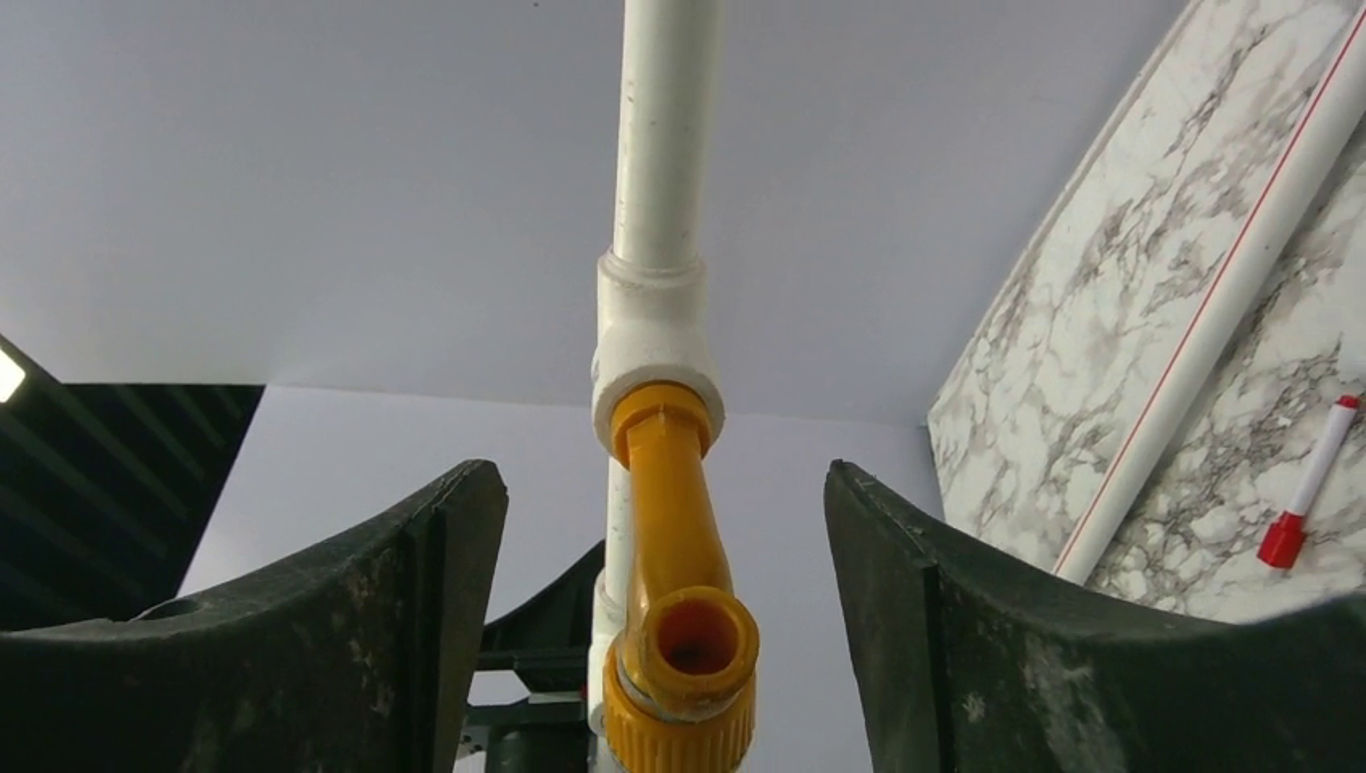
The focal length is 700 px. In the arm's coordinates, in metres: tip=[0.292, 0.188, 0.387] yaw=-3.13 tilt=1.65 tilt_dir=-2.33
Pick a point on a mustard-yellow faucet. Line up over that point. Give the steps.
Mustard-yellow faucet: at (675, 548)
Going straight down, the gripper lands: right of the image
Offset right in the image ≈ -0.013 m
Offset up in the image ≈ -0.007 m
Image right, in the arm's axes = (cos(yaw), sin(yaw)) = (cos(-3.13), sin(-3.13)) = (-1.000, -0.012)
Image up, in the arm's axes = (-sin(yaw), cos(yaw)) = (0.012, -1.000)
Move = offset right * image right + offset up * image up = -0.013 * (-1.000, -0.012) + (-0.007) * (0.012, -1.000) = (0.013, 0.007) m
New position = tip + move = (0.292, 0.188) + (0.013, 0.007) = (0.305, 0.195) m
Length of the move = sqrt(0.013^2 + 0.007^2) = 0.015 m
Lined up before the move (within 0.02 m)? 0.015 < 0.02, so yes
